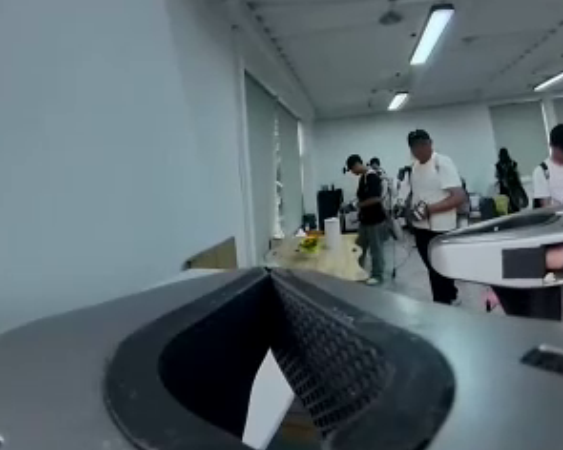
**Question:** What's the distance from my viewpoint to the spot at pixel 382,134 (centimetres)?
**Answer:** That's 416.1 centimetres.

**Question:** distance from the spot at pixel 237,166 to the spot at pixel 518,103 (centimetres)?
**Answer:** It's about 459.1 centimetres.

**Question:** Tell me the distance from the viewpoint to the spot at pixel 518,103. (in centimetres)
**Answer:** Somewhere near 361.3 centimetres.

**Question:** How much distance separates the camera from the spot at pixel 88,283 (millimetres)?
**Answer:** It's 839 millimetres away.

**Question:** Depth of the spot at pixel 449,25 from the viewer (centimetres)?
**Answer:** Depth: 218.7 centimetres.

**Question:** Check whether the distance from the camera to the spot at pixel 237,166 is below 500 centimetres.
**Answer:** yes

